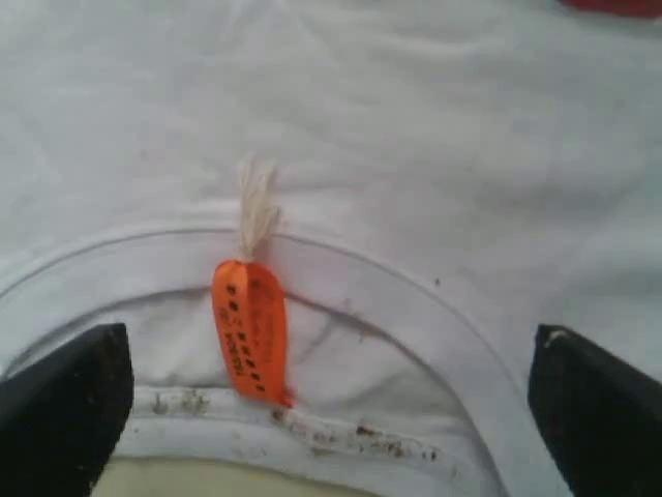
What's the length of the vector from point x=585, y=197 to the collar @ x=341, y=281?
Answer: about 74 millimetres
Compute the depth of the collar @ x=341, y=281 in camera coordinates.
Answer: about 152 millimetres
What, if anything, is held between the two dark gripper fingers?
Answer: Nothing
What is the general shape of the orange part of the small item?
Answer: Elongated and tapered
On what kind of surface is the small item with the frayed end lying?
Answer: White fabric, apparently a garment
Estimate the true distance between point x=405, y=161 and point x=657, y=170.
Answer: about 70 millimetres
